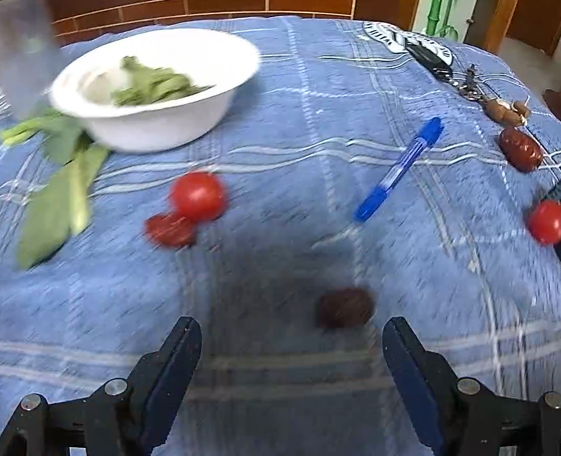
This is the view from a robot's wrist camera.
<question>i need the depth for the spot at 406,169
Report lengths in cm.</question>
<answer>approx. 20.5 cm</answer>
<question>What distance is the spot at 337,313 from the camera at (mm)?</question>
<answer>approx. 139 mm</answer>
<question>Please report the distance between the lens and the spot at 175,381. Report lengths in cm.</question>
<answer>approx. 8.3 cm</answer>
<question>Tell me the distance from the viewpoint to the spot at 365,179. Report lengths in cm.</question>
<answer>approx. 19.8 cm</answer>
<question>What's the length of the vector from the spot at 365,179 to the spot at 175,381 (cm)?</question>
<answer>approx. 16.2 cm</answer>
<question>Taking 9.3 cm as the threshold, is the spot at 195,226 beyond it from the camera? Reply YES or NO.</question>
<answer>YES</answer>
